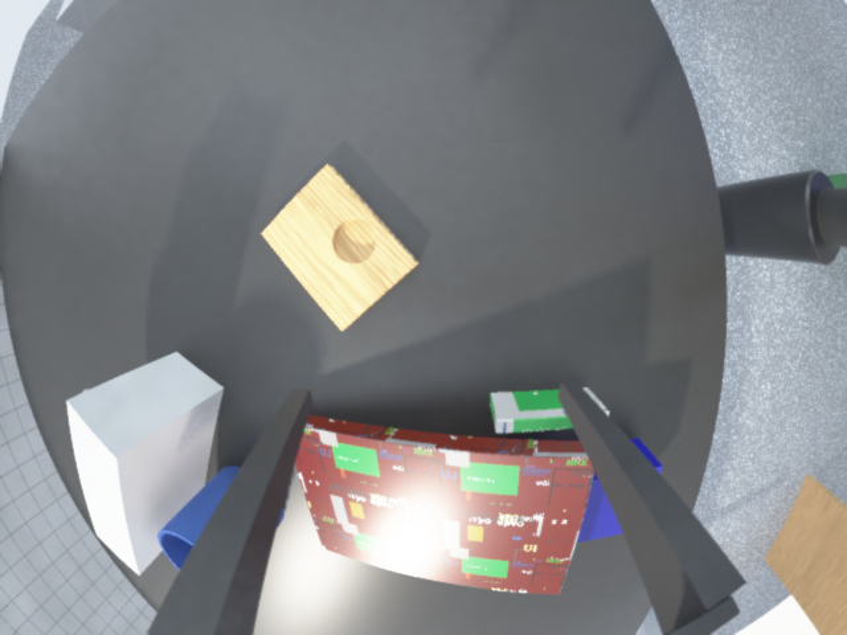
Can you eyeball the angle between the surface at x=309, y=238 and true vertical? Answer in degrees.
90

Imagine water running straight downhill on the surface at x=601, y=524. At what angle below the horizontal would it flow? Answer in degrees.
0

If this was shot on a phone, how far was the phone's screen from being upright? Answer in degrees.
78

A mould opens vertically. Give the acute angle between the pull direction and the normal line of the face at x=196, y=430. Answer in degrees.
90

